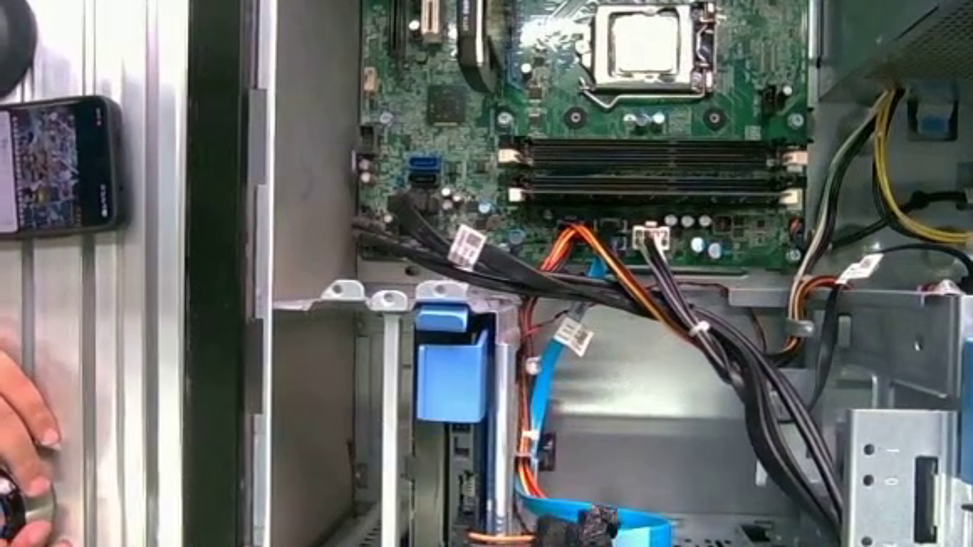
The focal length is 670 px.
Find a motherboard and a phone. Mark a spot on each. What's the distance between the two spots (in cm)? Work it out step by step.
Motherboard: pixel (587, 47), depth ≈ 36.2 cm
Phone: pixel (61, 187), depth ≈ 38.8 cm
Offset across the image ≈ 31.7 cm
Depth offset = 38.8 − 36.2 = 2.6 cm
Straight-line distance = √(offset across the image² + depth offset²) = √(31.7² + 2.6²) = 31.8 cm
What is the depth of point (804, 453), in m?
0.307
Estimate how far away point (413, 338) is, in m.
0.232
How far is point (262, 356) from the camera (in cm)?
22.0
